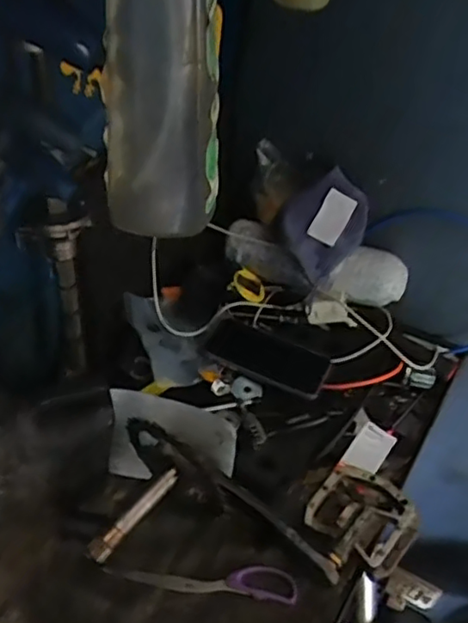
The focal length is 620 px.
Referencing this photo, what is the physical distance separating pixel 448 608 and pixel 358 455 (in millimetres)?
701

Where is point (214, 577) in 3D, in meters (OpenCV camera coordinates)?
(-0.020, 0.274, 0.629)

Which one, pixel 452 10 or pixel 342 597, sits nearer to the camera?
pixel 452 10

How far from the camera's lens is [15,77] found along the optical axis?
0.384m

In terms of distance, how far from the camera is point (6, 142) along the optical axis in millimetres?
438

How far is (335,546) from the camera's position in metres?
0.646

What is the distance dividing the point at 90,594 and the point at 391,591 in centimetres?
80.2

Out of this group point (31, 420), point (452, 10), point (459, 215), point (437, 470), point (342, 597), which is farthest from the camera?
point (437, 470)

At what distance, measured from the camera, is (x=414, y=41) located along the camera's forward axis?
22.81 inches

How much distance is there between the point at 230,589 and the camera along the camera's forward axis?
604 mm

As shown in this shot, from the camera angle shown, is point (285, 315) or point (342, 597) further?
point (285, 315)

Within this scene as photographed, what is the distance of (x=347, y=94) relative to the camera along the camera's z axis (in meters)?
0.755

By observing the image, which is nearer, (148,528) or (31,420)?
(31,420)

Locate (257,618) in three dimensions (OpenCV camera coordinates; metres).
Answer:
(0.022, 0.295, 0.591)

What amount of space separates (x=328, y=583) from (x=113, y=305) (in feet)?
1.257

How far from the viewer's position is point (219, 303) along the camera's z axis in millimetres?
864

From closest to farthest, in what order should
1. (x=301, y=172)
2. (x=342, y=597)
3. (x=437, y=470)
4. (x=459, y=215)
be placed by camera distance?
(x=342, y=597) < (x=459, y=215) < (x=301, y=172) < (x=437, y=470)

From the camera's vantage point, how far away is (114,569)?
0.604 m

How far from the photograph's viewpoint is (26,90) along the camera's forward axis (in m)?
0.394

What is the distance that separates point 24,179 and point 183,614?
426 millimetres

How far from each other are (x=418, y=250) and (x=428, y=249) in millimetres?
13

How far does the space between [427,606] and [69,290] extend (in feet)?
3.336

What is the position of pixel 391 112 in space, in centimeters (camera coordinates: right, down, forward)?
(18.1, -23.3, 76.3)
